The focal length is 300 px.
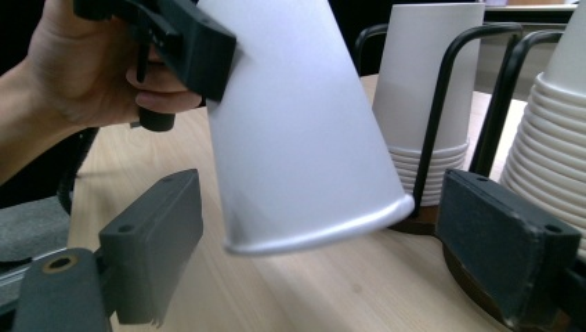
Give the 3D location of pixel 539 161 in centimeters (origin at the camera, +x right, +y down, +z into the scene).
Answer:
(11.5, -0.2, 13.9)

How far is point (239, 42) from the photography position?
0.095 metres

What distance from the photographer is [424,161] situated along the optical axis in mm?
189

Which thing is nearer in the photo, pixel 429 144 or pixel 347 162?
pixel 347 162

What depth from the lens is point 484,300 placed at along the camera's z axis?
156mm

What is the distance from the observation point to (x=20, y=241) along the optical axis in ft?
3.929

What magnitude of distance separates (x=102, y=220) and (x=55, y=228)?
1348 mm

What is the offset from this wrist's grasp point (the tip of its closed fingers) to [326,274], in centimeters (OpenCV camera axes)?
(1.2, 6.0, 7.1)

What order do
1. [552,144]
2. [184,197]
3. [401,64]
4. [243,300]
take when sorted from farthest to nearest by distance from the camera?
[401,64] → [243,300] → [552,144] → [184,197]

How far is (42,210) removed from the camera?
136.9cm

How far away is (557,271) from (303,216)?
5.9 centimetres

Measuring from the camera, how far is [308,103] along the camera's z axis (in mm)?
93

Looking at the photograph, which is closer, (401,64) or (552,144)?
(552,144)

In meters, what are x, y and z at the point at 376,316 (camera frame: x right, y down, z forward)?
(0.044, 0.080, 0.158)

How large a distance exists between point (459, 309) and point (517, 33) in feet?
0.499

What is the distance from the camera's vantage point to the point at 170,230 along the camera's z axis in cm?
7.6

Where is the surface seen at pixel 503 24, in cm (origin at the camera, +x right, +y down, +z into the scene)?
(11.4, -7.6, 16.0)

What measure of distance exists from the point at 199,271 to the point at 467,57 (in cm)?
20.9

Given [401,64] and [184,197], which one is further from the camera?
[401,64]

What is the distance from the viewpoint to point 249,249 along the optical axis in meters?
0.099

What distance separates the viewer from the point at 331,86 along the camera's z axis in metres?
0.095

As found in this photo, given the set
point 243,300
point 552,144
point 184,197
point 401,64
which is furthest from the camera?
point 401,64

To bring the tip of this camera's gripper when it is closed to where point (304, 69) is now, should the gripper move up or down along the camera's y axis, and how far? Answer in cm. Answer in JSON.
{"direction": "up", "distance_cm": 3.6}

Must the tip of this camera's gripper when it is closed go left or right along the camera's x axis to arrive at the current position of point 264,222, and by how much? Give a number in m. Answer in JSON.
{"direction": "left", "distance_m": 0.018}

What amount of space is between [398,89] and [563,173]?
0.097m

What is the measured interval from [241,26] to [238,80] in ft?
0.056

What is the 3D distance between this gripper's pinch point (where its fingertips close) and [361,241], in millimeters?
112
